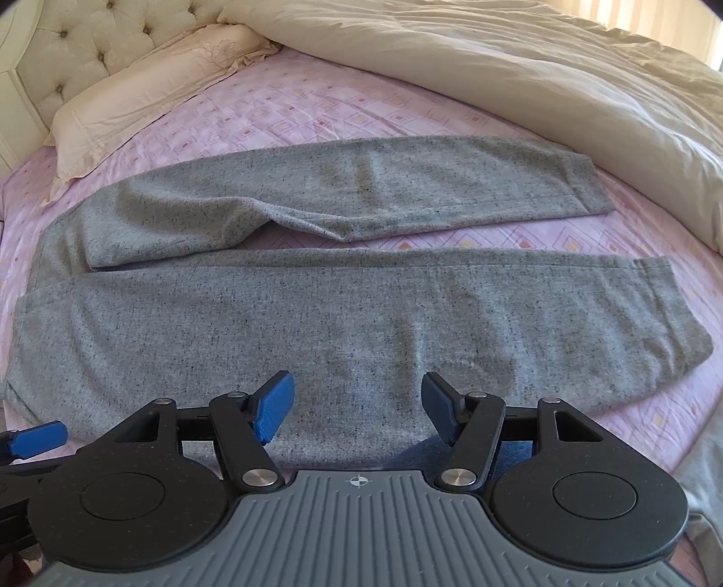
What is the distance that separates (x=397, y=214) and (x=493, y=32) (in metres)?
0.569

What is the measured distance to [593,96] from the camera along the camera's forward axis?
1.032 feet

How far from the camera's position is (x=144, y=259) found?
0.310 meters

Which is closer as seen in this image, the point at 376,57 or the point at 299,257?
the point at 299,257

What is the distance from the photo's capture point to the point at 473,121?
41.2cm

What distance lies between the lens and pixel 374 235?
0.974ft

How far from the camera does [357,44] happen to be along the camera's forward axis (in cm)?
49.3

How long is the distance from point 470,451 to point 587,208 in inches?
13.93

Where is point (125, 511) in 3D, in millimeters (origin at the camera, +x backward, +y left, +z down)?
(-40, 41, 37)

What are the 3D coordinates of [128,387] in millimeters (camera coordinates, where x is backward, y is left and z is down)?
(-251, 213, 80)

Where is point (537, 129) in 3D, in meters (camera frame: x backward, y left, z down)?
(-0.377, -0.249, -0.238)

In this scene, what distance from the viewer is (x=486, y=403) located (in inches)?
3.41

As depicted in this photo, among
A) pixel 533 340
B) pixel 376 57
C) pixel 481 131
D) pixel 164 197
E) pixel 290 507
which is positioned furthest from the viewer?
pixel 376 57

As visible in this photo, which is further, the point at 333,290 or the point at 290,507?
the point at 333,290

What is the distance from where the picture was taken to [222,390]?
247 mm

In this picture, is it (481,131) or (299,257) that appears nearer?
(299,257)

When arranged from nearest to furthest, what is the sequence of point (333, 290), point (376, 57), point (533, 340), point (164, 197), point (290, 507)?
point (290, 507), point (533, 340), point (333, 290), point (164, 197), point (376, 57)

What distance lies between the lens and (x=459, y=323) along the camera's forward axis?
0.833ft

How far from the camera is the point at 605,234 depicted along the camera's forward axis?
0.291m

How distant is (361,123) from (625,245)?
1.221 ft

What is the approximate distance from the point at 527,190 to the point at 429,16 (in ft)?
1.964

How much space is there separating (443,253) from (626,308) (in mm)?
188

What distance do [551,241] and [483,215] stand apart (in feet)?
0.243
